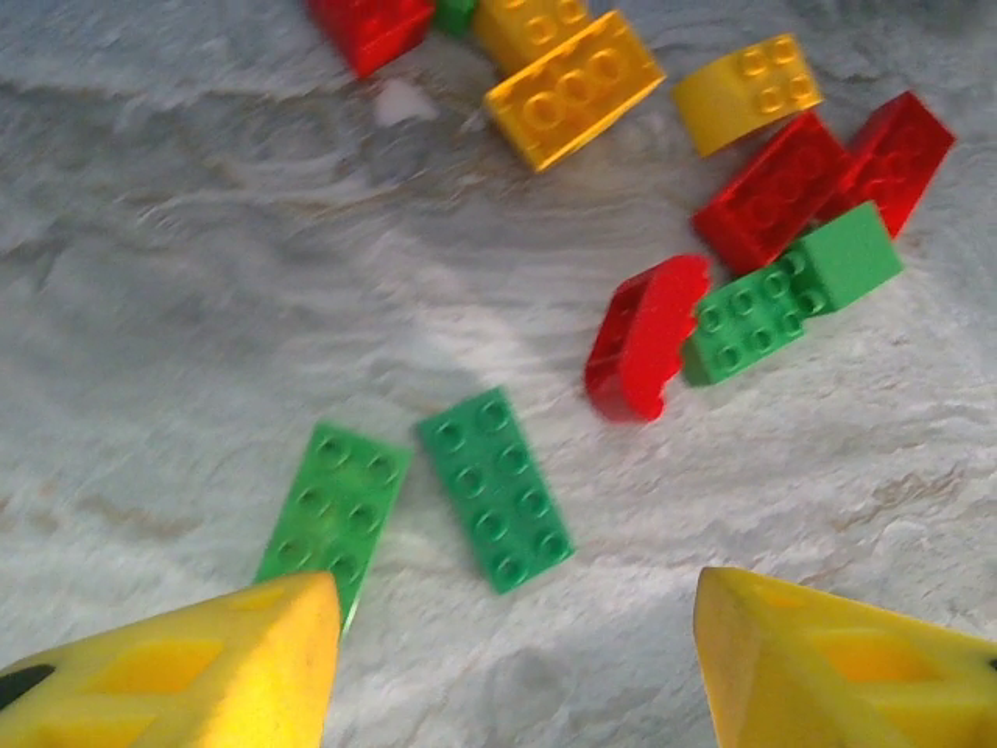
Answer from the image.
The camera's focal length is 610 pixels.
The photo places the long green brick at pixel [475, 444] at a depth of 20.2 cm.
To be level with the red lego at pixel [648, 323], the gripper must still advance 12.8 cm.
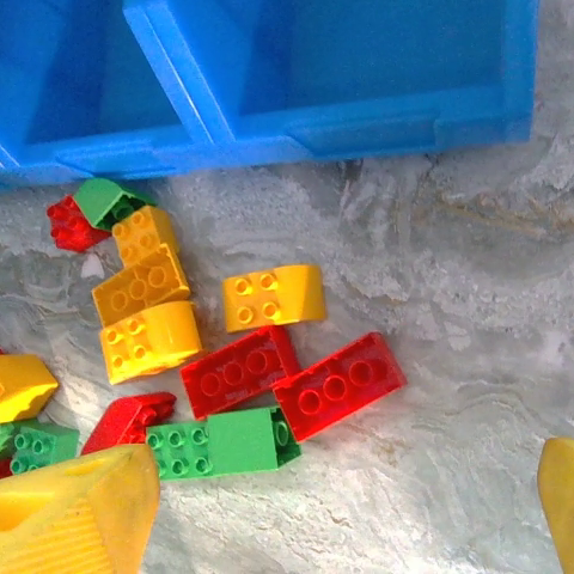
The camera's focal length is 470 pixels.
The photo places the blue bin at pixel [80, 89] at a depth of 32.5 cm.
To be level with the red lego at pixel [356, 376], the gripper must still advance 12.9 cm.
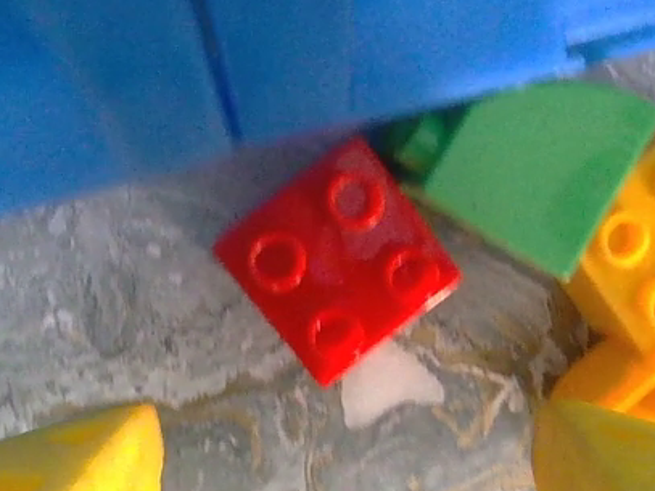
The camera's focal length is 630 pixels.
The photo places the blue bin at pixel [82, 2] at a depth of 4.4 cm.
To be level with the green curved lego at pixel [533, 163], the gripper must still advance 2.3 cm.
